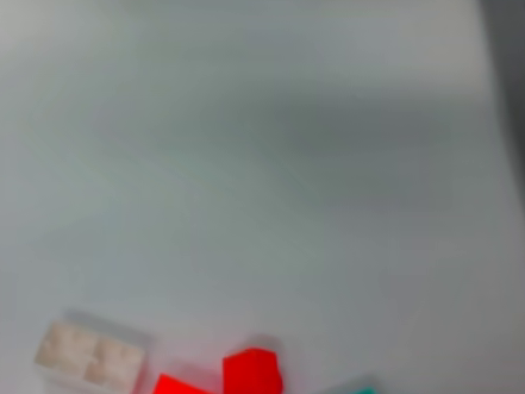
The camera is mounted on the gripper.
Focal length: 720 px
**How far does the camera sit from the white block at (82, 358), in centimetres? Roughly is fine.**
~22 centimetres

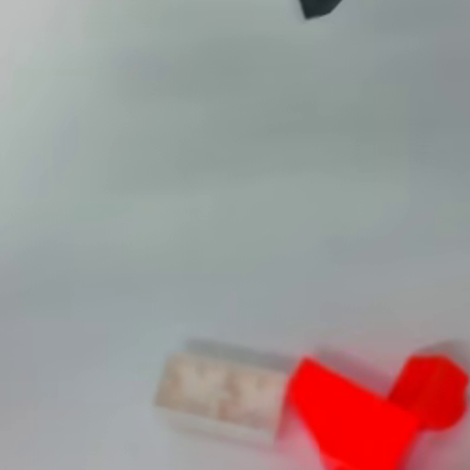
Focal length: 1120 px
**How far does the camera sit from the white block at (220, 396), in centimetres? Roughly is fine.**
~27 centimetres

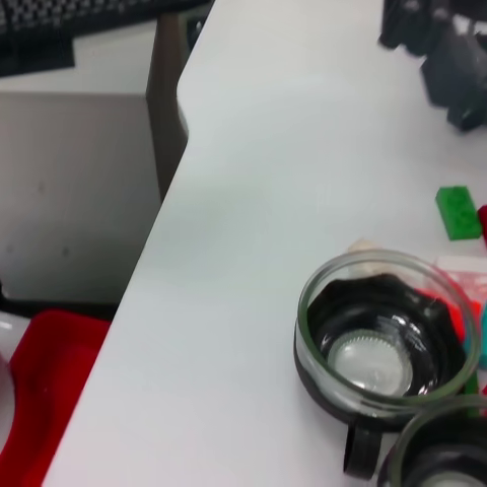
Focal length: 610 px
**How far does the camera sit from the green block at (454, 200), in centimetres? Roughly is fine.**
~35 centimetres

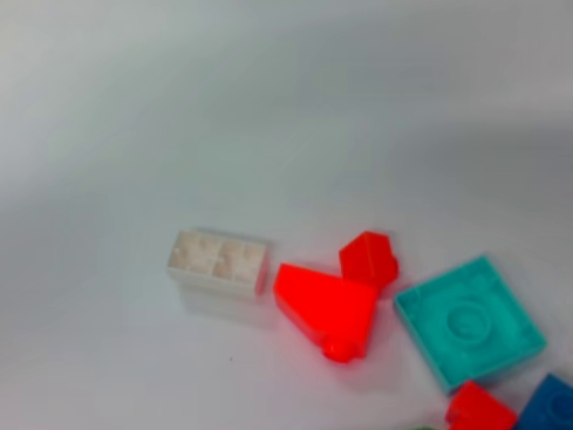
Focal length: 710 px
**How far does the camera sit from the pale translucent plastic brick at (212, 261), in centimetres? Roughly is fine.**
~23 centimetres

